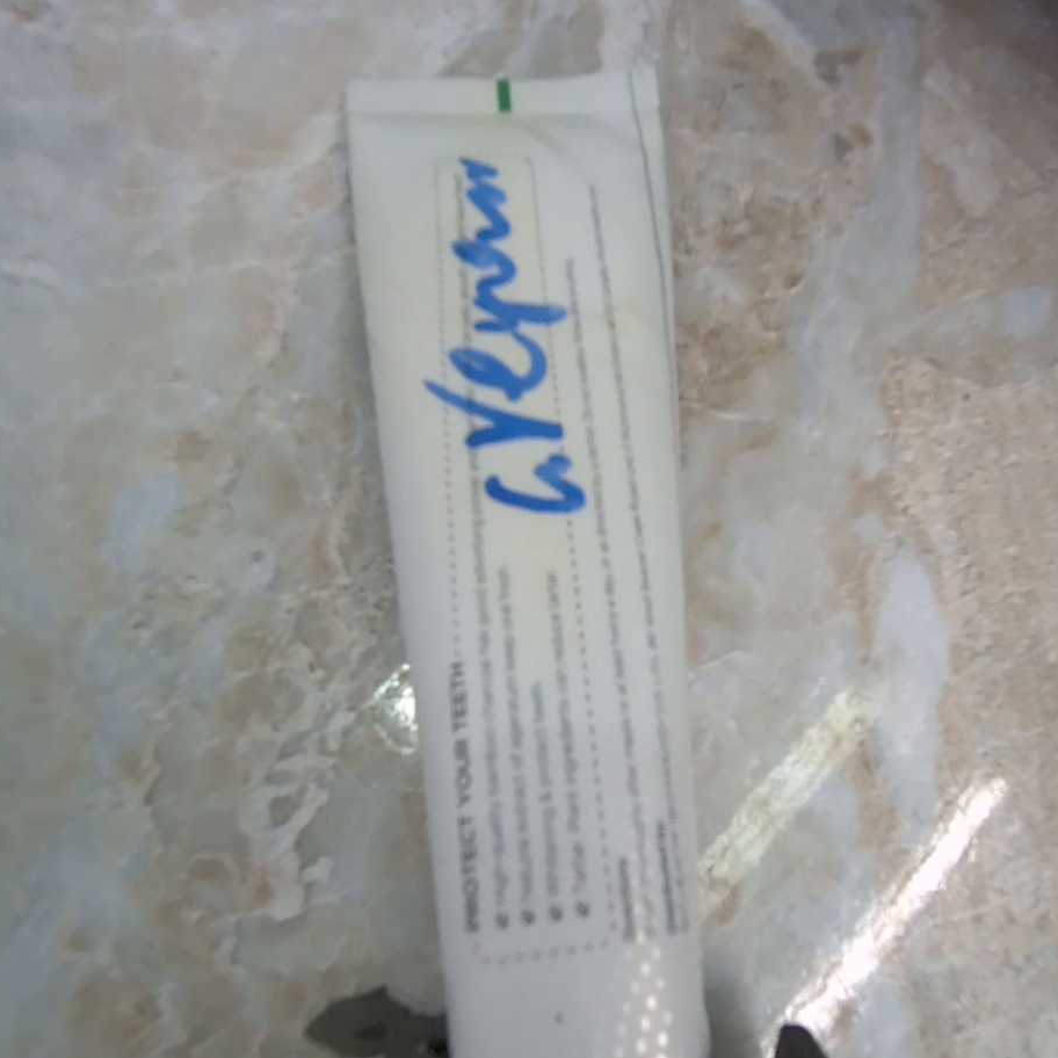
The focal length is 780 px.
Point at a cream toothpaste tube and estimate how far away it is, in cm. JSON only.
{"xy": [514, 222], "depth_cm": 11.3}
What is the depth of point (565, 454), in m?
0.105
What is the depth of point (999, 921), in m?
0.111
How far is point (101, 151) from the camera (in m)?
0.115
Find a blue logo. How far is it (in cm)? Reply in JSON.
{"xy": [506, 319], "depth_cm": 10.8}
